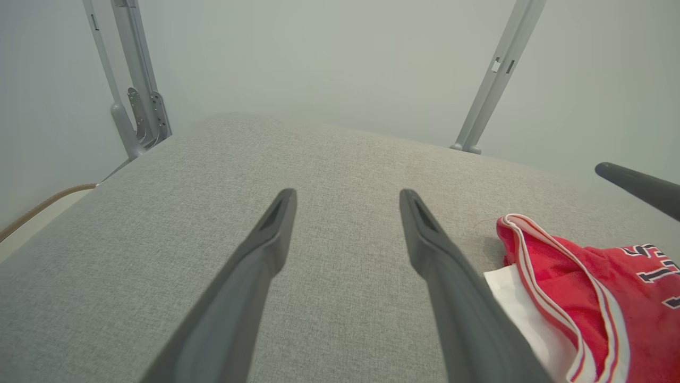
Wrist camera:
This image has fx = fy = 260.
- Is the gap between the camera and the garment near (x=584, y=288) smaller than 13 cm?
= Nope.
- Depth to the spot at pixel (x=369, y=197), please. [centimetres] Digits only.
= 31.4
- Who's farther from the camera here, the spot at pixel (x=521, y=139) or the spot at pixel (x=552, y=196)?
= spot at pixel (x=521, y=139)
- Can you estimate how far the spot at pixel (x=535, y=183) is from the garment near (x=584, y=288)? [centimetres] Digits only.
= 23.4
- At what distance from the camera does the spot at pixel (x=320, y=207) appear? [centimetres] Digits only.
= 29.0
